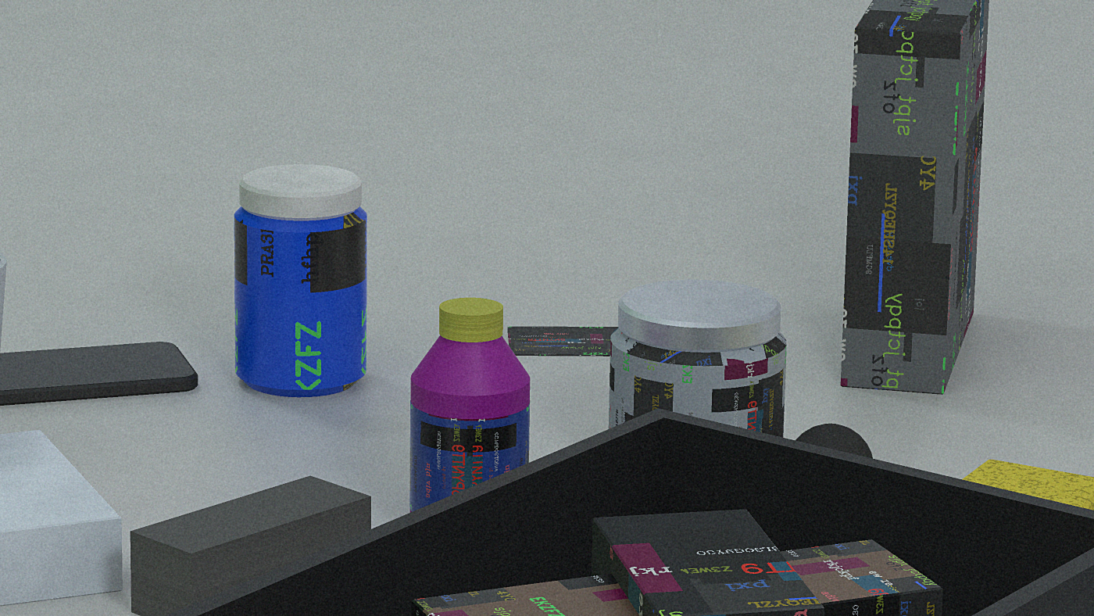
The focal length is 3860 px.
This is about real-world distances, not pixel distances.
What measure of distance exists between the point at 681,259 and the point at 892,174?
29.9 centimetres

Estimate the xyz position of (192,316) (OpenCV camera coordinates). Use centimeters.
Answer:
(-20.0, 0.5, 218.1)

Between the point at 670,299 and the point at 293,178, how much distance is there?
0.256 m

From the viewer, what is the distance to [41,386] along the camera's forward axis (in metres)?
2.023

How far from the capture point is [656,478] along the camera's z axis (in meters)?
1.778

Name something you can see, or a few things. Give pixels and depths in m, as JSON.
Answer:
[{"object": "jar", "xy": [300, 281], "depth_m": 2.016}, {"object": "bottle", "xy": [466, 404], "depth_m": 1.788}]

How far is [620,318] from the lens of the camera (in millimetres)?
1874

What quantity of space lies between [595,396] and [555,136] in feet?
1.900

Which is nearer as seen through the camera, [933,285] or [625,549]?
[625,549]

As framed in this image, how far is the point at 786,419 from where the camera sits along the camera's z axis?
79.44 inches

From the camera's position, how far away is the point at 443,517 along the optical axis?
1.645 meters

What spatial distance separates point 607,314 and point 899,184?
0.762 feet

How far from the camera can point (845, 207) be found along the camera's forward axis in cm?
243.7

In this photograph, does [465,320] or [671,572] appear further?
[465,320]

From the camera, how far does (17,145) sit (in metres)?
2.557

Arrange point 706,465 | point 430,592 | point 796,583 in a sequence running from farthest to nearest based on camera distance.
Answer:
1. point 706,465
2. point 430,592
3. point 796,583

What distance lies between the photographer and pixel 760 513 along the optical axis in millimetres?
1753

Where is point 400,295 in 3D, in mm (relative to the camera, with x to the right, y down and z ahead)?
(-85, -7, 2228)
